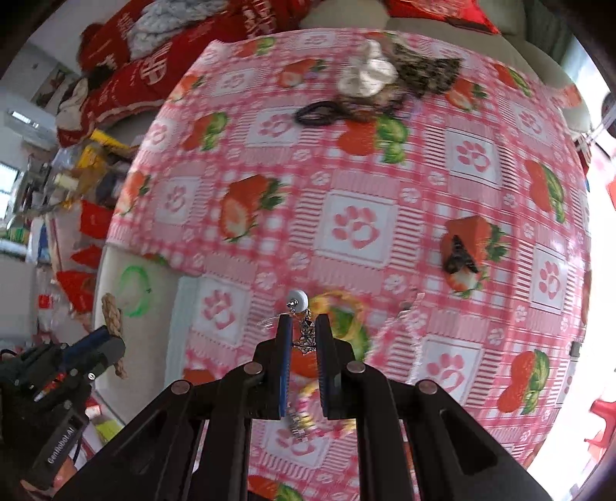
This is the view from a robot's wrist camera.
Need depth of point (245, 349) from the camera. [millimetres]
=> 244 mm
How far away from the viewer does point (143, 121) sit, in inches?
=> 47.7 in
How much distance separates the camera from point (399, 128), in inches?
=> 9.3 in
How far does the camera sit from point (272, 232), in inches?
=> 10.1 in
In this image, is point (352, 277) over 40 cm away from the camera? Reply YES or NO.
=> NO
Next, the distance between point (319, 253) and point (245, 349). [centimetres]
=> 13.2 cm
